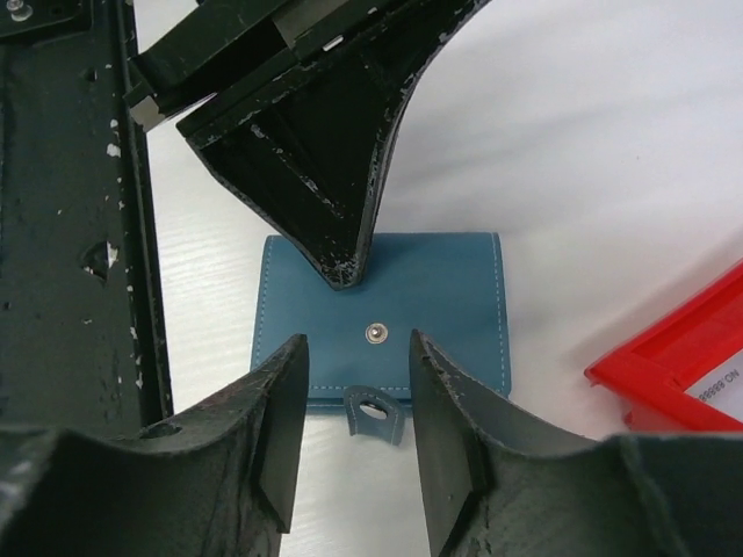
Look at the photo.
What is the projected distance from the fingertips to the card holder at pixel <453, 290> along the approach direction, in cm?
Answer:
3.9
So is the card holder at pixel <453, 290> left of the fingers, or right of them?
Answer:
right
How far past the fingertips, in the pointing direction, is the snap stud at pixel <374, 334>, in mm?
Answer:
23
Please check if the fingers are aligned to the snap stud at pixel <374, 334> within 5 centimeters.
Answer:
Yep.
